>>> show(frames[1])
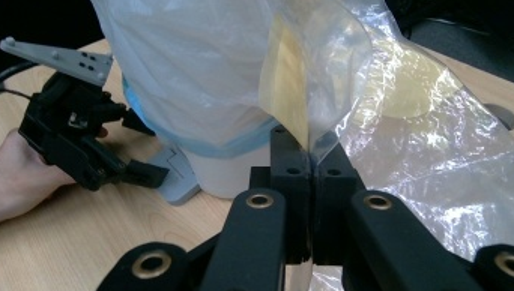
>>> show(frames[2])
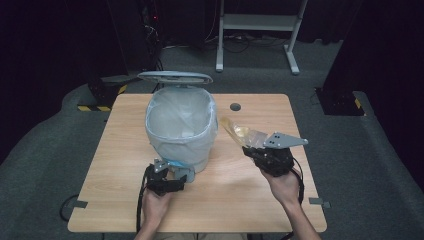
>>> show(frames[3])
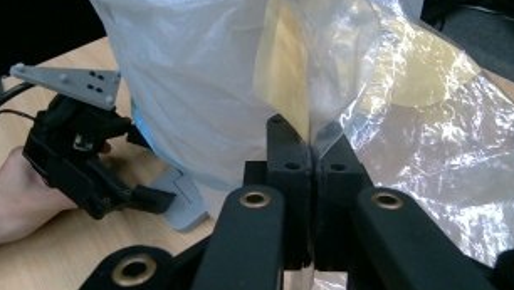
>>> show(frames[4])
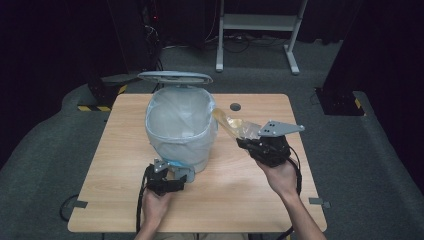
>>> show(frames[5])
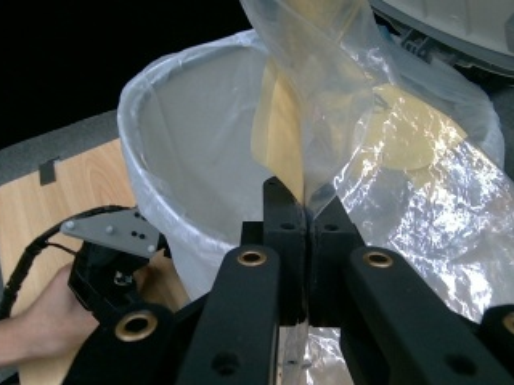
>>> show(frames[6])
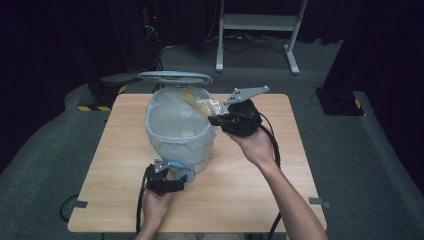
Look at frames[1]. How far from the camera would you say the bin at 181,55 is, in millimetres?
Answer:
around 186 millimeters
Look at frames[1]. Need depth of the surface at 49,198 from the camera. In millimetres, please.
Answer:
around 348 millimeters
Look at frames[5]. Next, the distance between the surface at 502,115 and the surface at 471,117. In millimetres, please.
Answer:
around 1637 millimeters
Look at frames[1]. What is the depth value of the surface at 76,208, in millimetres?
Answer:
around 342 millimeters
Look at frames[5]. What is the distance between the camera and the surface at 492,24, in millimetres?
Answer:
around 175 millimeters
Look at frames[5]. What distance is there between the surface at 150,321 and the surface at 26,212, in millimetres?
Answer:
around 511 millimeters
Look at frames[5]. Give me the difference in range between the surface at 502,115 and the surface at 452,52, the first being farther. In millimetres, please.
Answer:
around 1271 millimeters
